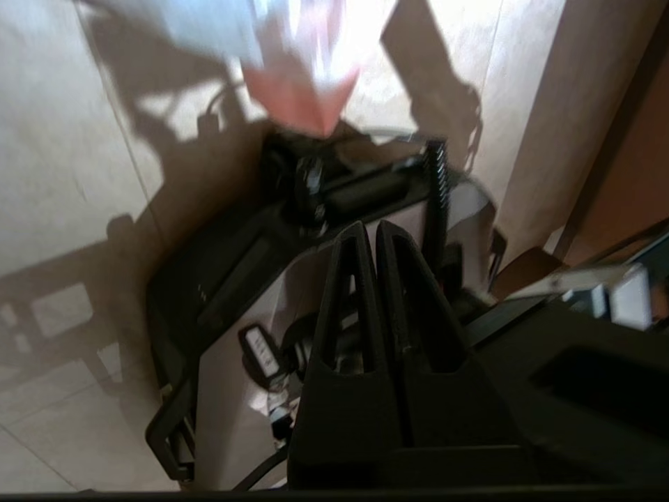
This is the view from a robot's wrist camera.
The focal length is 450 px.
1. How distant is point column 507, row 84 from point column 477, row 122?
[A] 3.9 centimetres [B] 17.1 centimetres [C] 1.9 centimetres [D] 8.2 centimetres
[D] 8.2 centimetres
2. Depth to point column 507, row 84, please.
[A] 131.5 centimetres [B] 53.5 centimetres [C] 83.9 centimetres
[C] 83.9 centimetres
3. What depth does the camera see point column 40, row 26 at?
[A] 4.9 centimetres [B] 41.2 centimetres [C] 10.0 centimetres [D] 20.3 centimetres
[B] 41.2 centimetres
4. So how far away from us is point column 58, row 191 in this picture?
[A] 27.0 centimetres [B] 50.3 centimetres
[B] 50.3 centimetres
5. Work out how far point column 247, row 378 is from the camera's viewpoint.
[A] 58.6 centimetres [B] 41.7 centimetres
[B] 41.7 centimetres
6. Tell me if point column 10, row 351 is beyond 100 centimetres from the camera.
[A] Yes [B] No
[B] No
